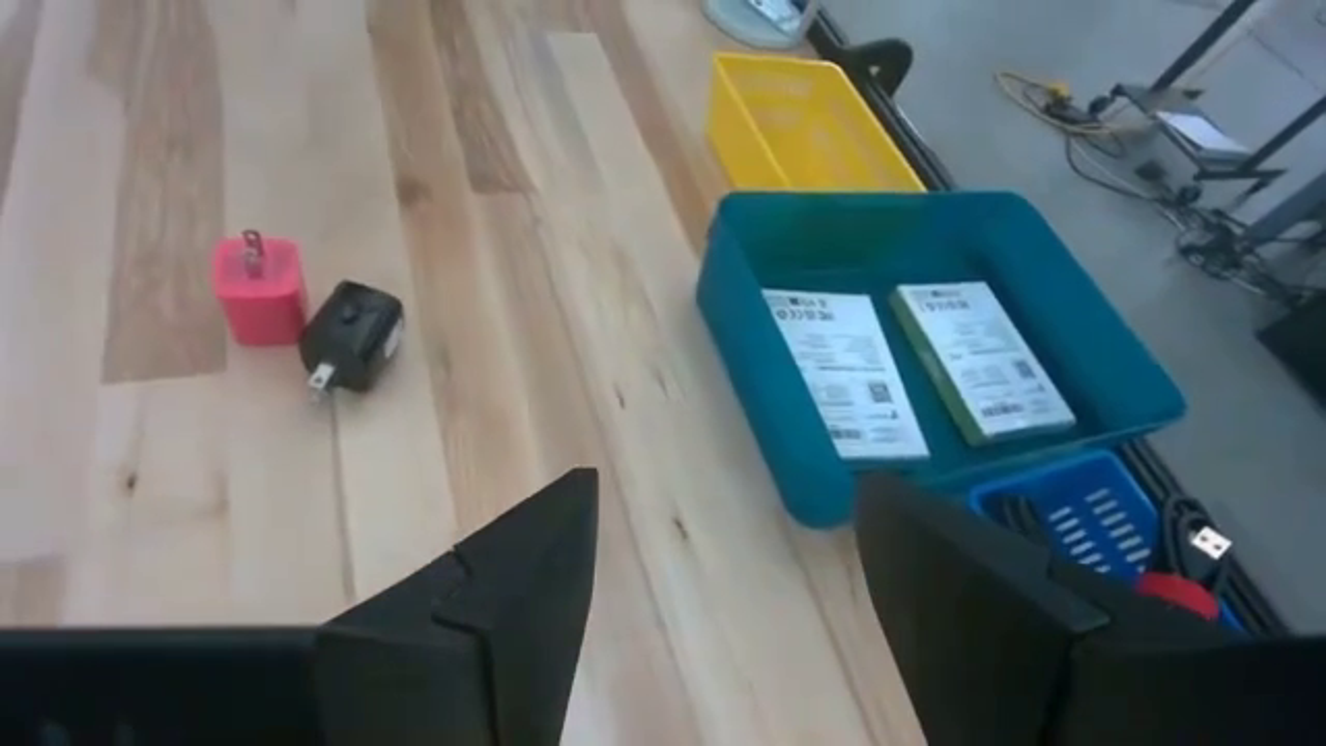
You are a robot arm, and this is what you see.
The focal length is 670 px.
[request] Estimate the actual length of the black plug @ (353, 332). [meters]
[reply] It comes to about 0.05 m.
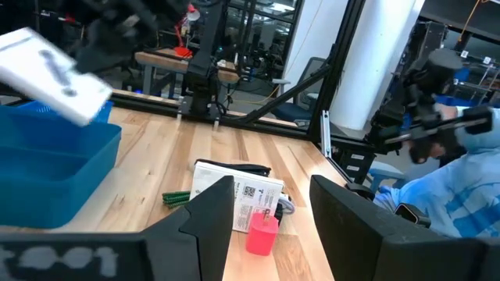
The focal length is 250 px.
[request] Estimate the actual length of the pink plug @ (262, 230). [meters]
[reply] It comes to about 0.06 m.
